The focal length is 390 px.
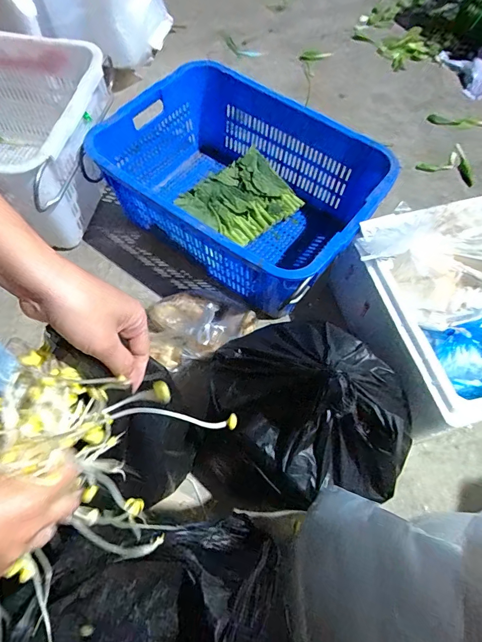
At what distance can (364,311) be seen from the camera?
0.79 m

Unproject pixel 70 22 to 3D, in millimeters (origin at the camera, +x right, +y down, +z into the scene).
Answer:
(-460, -806, 1043)

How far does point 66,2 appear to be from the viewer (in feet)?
3.33

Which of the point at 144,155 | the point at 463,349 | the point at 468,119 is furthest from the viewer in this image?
the point at 468,119

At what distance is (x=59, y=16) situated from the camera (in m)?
1.03

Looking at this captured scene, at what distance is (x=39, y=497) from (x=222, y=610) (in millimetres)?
163

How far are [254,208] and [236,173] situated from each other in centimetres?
9.2

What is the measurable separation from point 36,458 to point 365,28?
1662mm

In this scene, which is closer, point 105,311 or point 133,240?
point 105,311

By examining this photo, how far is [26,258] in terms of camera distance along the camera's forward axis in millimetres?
264

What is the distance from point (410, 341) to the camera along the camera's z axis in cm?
66.2

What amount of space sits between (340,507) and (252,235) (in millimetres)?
652

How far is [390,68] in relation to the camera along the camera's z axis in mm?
1348

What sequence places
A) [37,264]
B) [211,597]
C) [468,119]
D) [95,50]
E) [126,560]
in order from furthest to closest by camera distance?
[468,119], [95,50], [126,560], [211,597], [37,264]

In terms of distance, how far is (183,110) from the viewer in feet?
3.32

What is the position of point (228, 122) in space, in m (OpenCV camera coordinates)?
(-0.034, -0.523, 1.020)

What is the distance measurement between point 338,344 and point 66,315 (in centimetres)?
48.7

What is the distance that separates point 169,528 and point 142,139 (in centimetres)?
92.6

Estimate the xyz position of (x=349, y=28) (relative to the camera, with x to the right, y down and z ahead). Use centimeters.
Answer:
(38.1, -103.0, 136.1)

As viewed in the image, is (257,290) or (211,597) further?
(257,290)

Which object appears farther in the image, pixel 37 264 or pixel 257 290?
pixel 257 290

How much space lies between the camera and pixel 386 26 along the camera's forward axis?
1.39 m

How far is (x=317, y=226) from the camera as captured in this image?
1019mm
